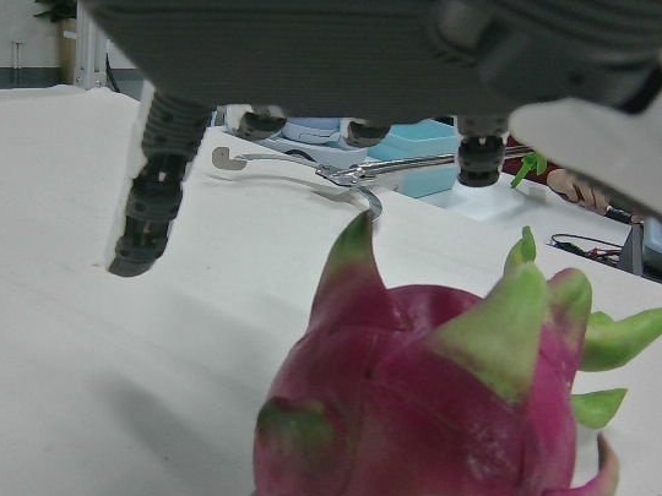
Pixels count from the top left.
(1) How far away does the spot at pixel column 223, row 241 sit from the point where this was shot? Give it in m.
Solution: 0.429m
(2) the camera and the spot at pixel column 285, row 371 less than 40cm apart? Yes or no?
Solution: yes
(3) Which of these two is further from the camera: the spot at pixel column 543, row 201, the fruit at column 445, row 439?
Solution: the spot at pixel column 543, row 201
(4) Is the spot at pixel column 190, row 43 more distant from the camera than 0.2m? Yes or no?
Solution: no
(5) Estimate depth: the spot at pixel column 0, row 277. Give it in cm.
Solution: 32.2cm
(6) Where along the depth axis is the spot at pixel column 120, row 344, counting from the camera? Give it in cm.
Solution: 28.9cm
